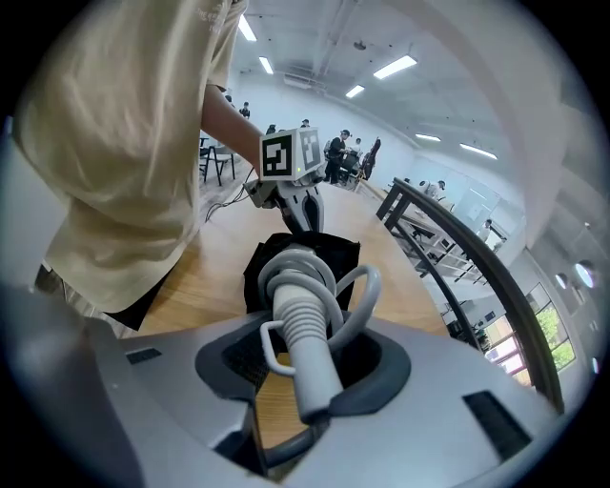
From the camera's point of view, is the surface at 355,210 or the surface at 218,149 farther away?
surface at 218,149
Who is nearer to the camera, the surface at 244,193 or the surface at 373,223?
surface at 244,193
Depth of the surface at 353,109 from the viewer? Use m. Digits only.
3.837
